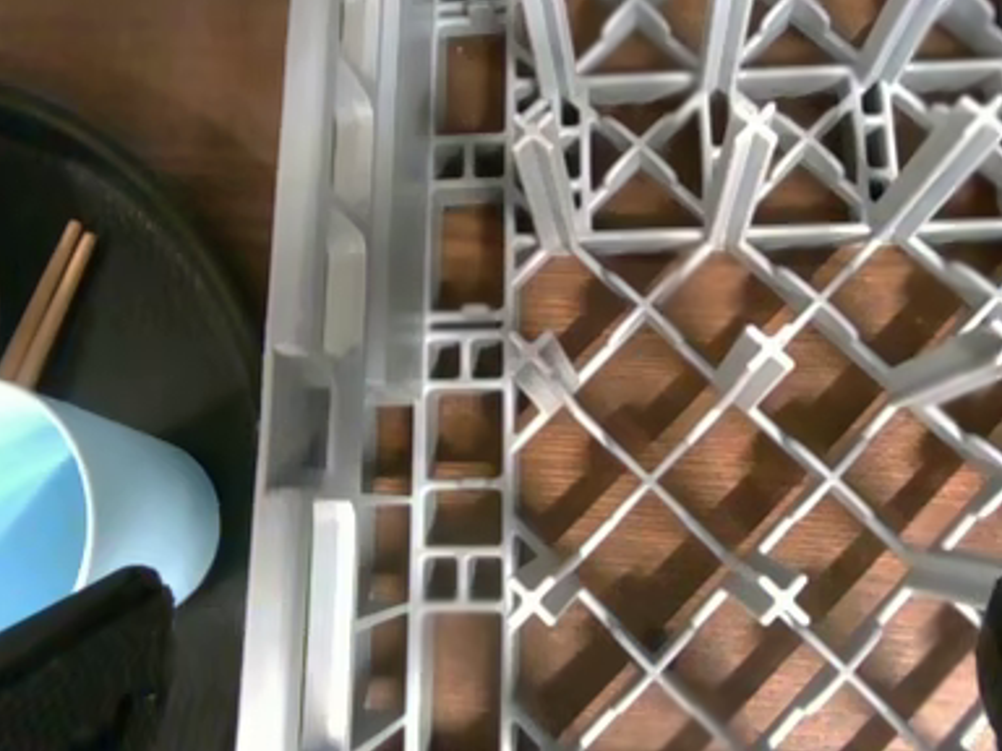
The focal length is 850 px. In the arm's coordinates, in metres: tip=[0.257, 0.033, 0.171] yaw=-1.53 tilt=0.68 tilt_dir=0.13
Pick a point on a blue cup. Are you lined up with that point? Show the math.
Blue cup: at (14, 494)
Going straight down, the gripper lands at: (614, 555)
Offset right in the image ≈ -0.181 m
Offset up in the image ≈ 0.017 m
Image right, in the arm's axes = (cos(yaw), sin(yaw)) = (cos(-1.53), sin(-1.53)) = (0.041, -0.999)
Image up, in the arm's axes = (-sin(yaw), cos(yaw)) = (0.999, 0.041)
Move = offset right × image right + offset up × image up = -0.181 × (0.041, -0.999) + 0.017 × (0.999, 0.041) = (0.010, 0.182) m
New position = tip + move = (0.257, 0.033) + (0.010, 0.182) = (0.267, 0.215) m
Distance to move = √(0.010² + 0.182²) = 0.182 m
Lined up (within 0.02 m)? 0.182 ≥ 0.02, so no
